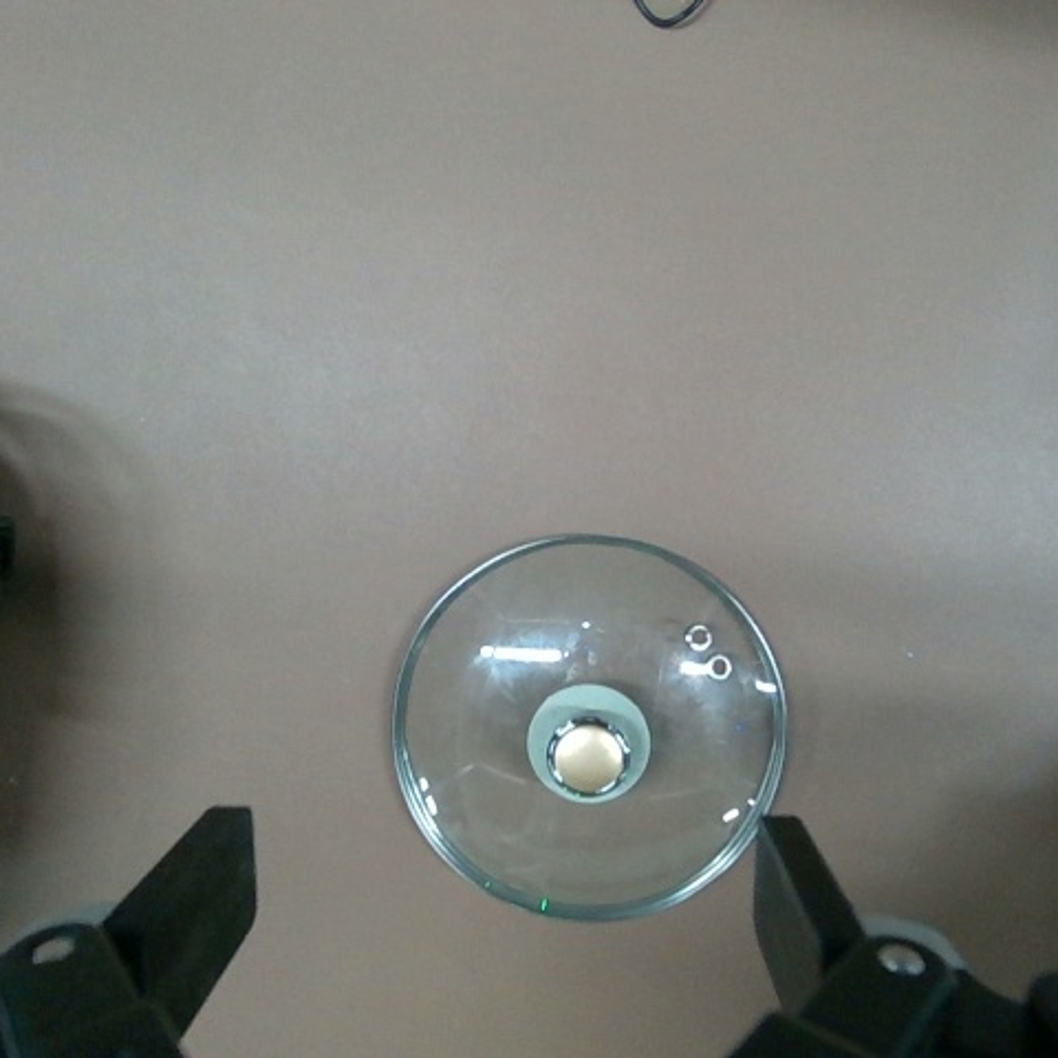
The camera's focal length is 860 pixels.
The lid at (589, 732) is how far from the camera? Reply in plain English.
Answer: Along the camera's viewing axis, the lid at (589, 732) is 46.7cm out.
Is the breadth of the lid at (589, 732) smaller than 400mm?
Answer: yep
